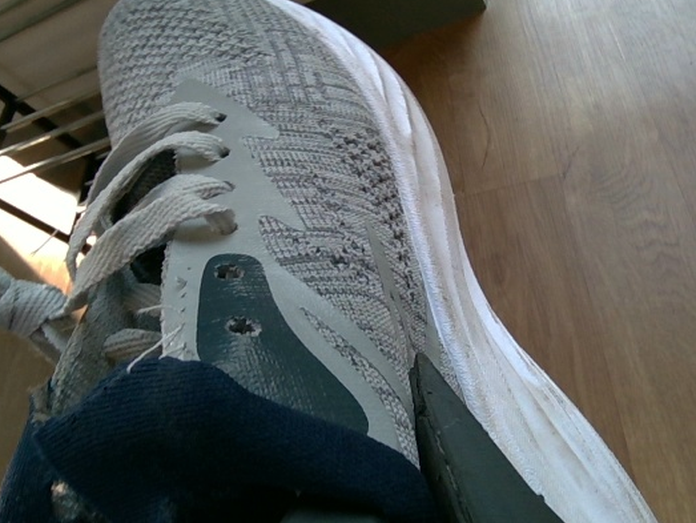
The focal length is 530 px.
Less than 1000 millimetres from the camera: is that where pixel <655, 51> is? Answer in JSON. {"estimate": true}
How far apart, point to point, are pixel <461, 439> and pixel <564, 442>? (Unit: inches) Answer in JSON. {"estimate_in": 2.5}
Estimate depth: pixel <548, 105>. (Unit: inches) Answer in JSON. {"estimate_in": 25.9}
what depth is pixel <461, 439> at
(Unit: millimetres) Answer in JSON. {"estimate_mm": 72}
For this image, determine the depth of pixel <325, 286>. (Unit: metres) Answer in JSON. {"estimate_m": 0.092}
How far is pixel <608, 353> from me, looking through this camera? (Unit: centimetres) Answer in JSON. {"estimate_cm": 52.6}
